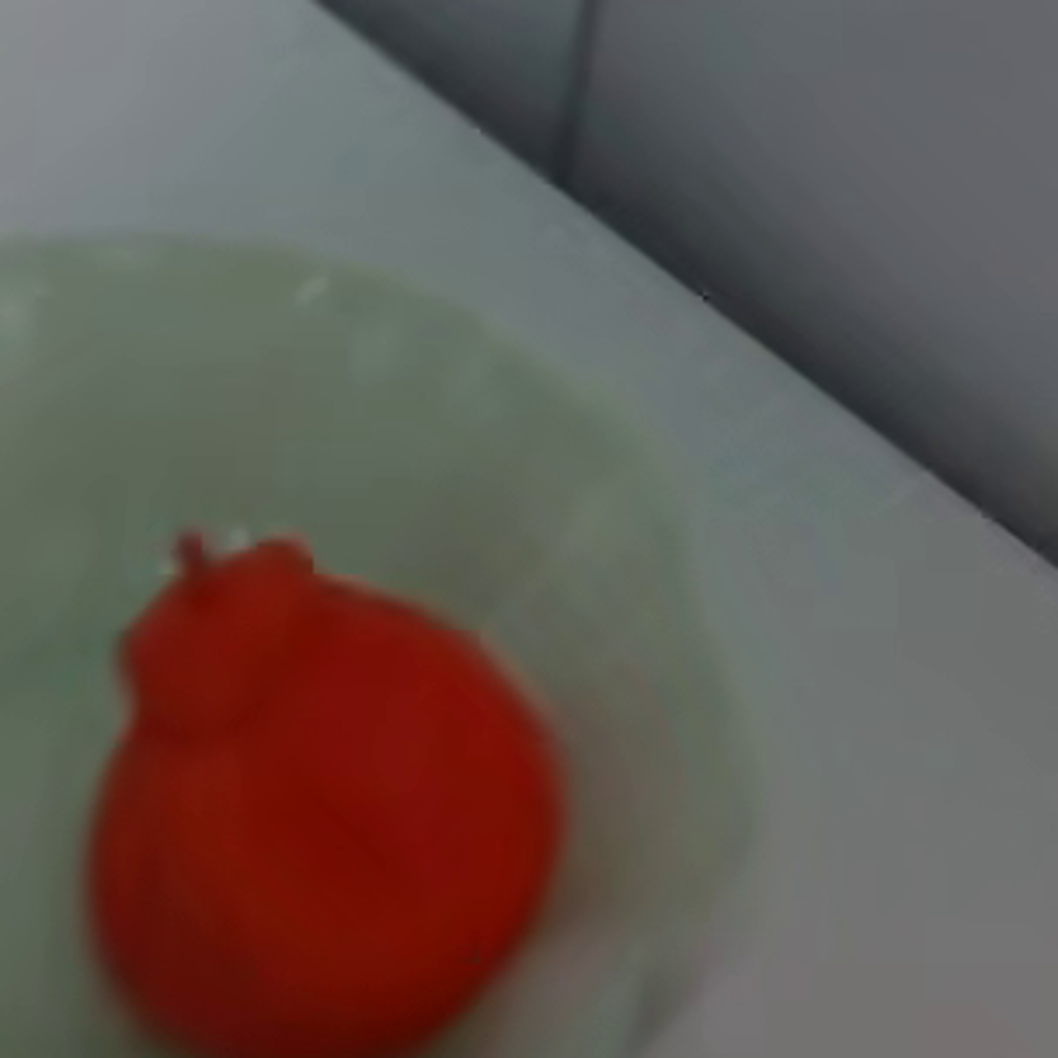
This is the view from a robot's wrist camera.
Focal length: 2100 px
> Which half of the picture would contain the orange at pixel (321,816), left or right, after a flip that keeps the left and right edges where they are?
left
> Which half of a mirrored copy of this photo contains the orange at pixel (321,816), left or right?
right
